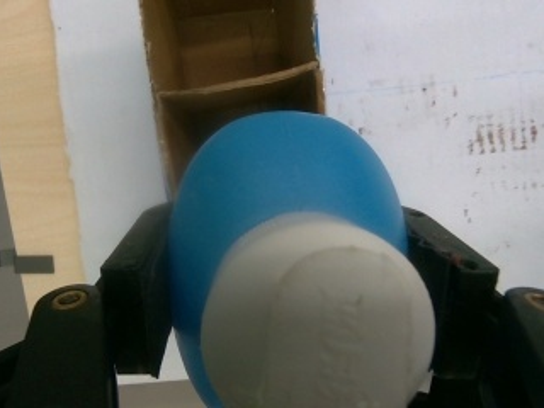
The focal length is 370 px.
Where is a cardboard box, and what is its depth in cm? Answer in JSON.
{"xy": [233, 63], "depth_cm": 36.6}
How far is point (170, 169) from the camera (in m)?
0.225
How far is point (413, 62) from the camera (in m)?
0.369
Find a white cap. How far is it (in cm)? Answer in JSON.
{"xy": [318, 320], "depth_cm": 5.3}
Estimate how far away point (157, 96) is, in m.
0.213
